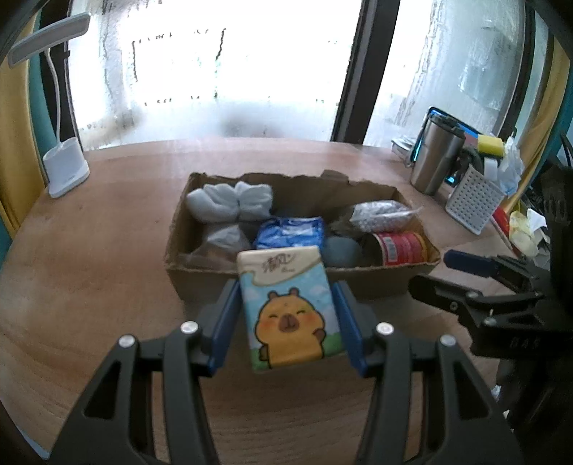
Prompt: If you measured from the camera, would the tissue pack seen at x=288, y=307 or the cardboard box seen at x=205, y=287 be closer?
Response: the tissue pack

Prompt: If you measured from the camera, would the counter seen at x=106, y=250 or the point at x=405, y=351 be closer?
Response: the point at x=405, y=351

Prompt: If you measured from the camera, would the point at x=403, y=287 or the point at x=134, y=329 be closer?
Response: the point at x=134, y=329

Prompt: If you measured from the camera, would the point at x=202, y=252 or the point at x=215, y=337 be closer?
Response: the point at x=215, y=337

Prompt: Estimate depth: the point at x=241, y=287.
Response: about 10.8 centimeters

